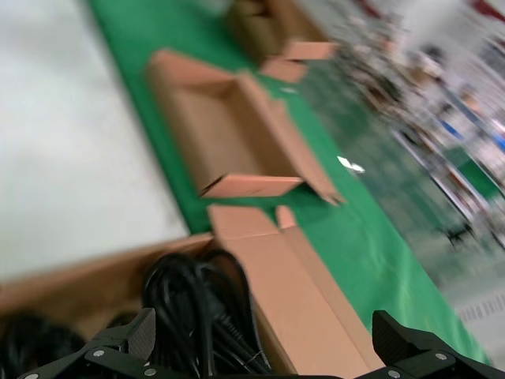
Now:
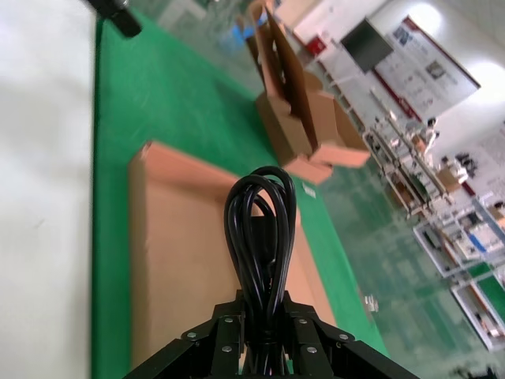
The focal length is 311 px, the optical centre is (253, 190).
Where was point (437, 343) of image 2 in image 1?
[426, 221]
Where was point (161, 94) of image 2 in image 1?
[145, 17]
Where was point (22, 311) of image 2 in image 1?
[120, 163]
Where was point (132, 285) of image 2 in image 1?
[181, 146]
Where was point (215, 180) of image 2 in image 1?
[213, 77]
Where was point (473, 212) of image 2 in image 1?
[448, 101]
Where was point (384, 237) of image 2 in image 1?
[367, 144]
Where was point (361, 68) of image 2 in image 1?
out of view
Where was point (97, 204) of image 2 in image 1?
[135, 101]
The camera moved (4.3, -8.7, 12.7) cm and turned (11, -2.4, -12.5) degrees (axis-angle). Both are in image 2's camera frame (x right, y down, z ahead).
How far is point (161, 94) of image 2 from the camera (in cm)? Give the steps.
Same point in image 1: (145, 17)
Lens distortion: small
With the camera's turn undone = (145, 17) rotated by (-11, 2.4, 12.5) degrees = (198, 74)
Disparity in x = 198 - 161 = 37 px
Pixels from centre = 198 - 253 = -55 px
Depth = (focal length * move right - pixels from centre * move ahead) / disparity = (311 * 4.3 - (-55) * 12.7) / 37 = (1337.3 - (-698.5)) / 37 = 2035.8 / 37 = 55.0 cm
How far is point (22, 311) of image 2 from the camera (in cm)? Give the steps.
Same point in image 1: (120, 163)
Lens distortion: small
With the camera's turn undone = (120, 163) rotated by (-11, 2.4, 12.5) degrees = (138, 196)
Disparity in x = 138 - 22 = 116 px
Pixels from centre = 138 - 253 = -115 px
Depth = (focal length * move right - pixels from centre * move ahead) / disparity = (311 * 4.3 - (-115) * 12.7) / 116 = (1337.3 - (-1460.5)) / 116 = 2797.8 / 116 = 24.1 cm
